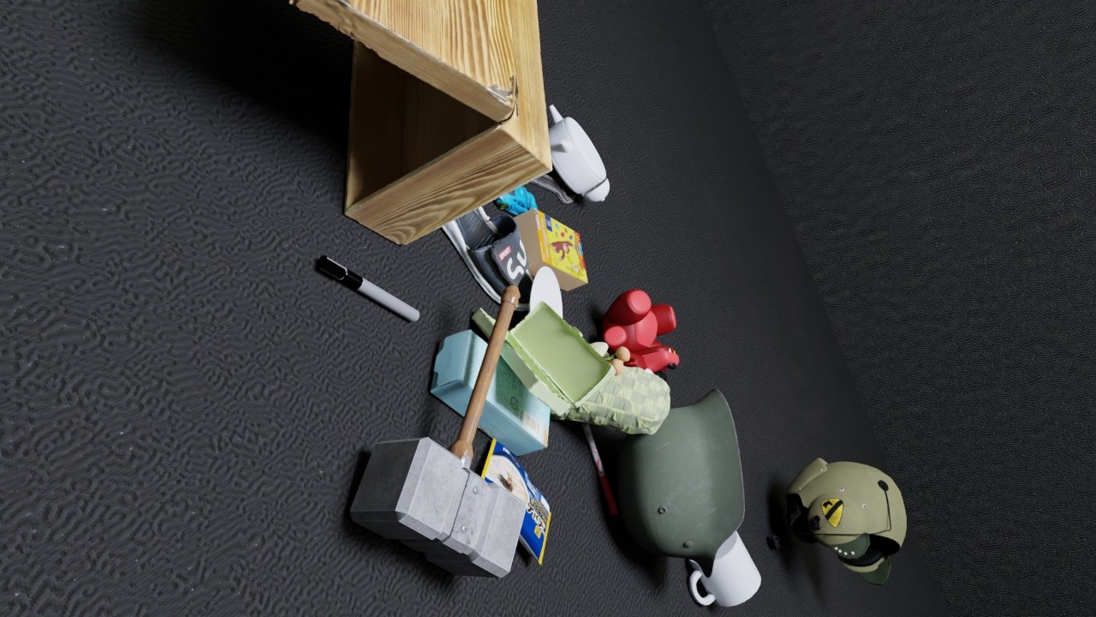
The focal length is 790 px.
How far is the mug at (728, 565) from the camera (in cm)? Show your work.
Opposite edges: (690, 594), (752, 560)
Real size across the line of sight ≈ 11.7 cm
Apparent size = sqrt((752 - 690)^2 + (594 - 560)^2) = 71 px
Distance from the camera = focal length * real size / apparent size = 790 * 11.7 / 71 = 130.2 cm
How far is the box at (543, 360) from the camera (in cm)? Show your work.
Opposite edges: (479, 308), (579, 407)
Real size across the line of sight ≈ 17.2 cm
Apparent size = sqrt((579 - 479)^2 + (407 - 308)^2) = 141 px
Distance from the camera = focal length * real size / apparent size = 790 * 17.2 / 141 = 96.4 cm
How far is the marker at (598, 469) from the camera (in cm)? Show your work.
Opposite edges: (584, 423), (615, 515)
Real size across the line of sight ≈ 14.1 cm
Apparent size = sqrt((615 - 584)^2 + (515 - 423)^2) = 97 px
Distance from the camera = focal length * real size / apparent size = 790 * 14.1 / 97 = 114.8 cm
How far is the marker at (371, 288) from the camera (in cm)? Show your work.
Opposite edges: (316, 260), (419, 319)
Real size across the line of sight ≈ 13.0 cm
Apparent size = sqrt((419 - 316)^2 + (319 - 260)^2) = 119 px
Distance from the camera = focal length * real size / apparent size = 790 * 13.0 / 119 = 86.3 cm
